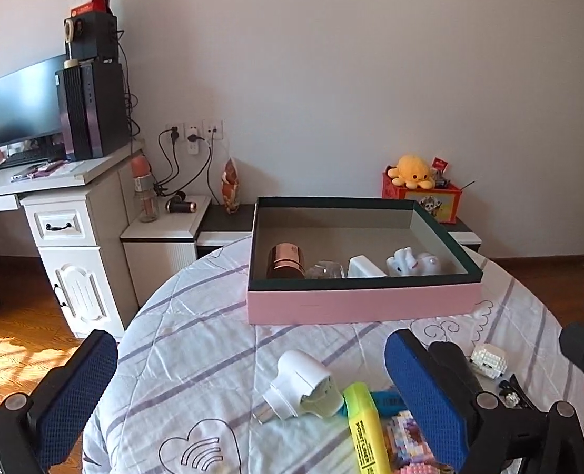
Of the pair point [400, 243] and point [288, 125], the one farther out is point [288, 125].
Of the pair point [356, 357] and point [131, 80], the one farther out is point [131, 80].
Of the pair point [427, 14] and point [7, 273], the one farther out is point [7, 273].
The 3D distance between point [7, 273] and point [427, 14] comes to 2797 millimeters.
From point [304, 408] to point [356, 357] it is 88 millimeters.
